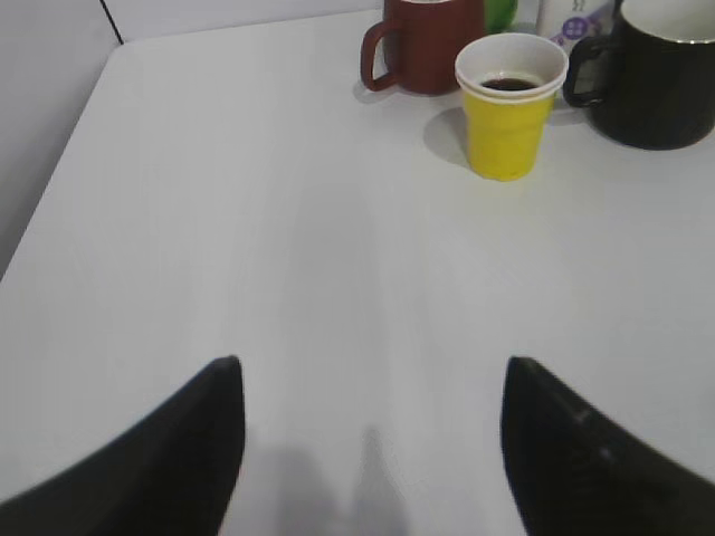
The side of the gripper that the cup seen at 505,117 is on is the right.
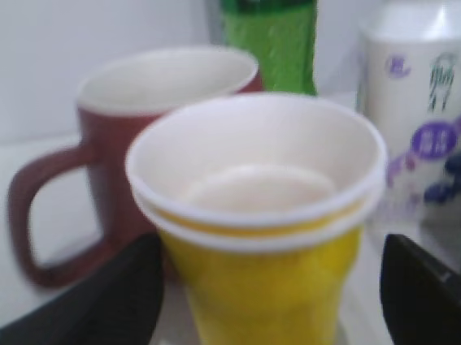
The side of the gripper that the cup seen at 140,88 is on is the left.
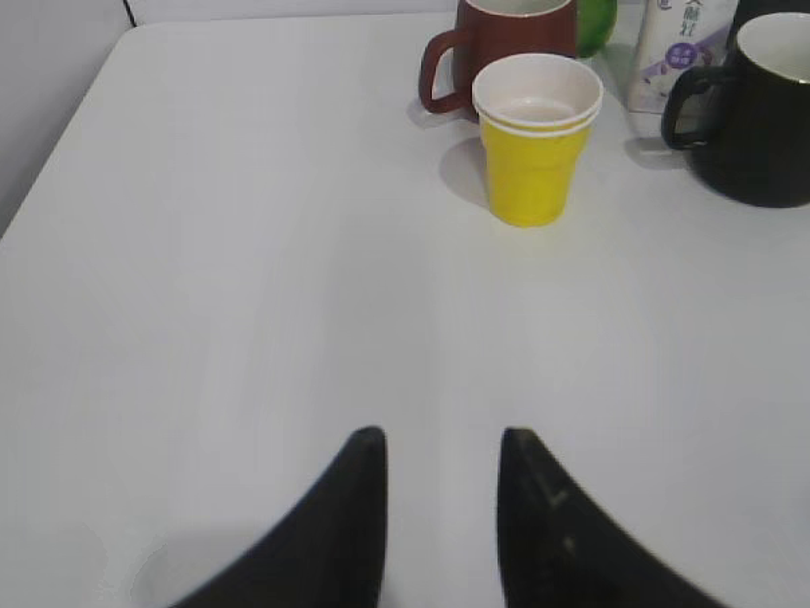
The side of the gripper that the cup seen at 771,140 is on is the right.
